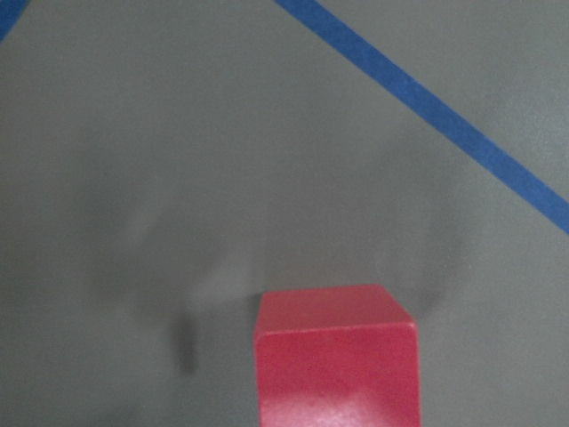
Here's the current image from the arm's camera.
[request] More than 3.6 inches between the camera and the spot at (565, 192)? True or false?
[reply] True
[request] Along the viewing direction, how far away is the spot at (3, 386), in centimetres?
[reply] The spot at (3, 386) sits about 17.2 centimetres away.
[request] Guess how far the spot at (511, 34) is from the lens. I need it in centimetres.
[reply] Somewhere near 16.2 centimetres.
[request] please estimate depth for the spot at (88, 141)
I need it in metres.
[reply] That's 0.163 metres.
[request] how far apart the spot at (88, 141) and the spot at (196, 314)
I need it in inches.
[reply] Around 3.2 inches.
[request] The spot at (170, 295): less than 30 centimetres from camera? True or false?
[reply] True
